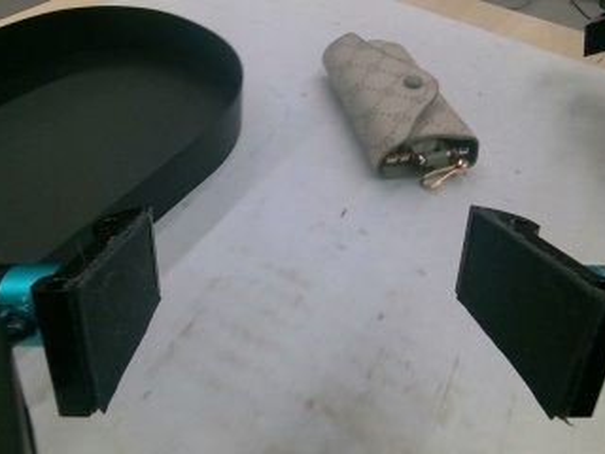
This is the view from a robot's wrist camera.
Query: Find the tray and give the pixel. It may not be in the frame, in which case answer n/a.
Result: (61, 142)
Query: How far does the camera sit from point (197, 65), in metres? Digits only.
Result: 0.265
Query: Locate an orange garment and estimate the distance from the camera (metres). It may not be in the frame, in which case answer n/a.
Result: n/a
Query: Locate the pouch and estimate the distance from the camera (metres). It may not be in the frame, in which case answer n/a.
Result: (399, 104), 0.226m
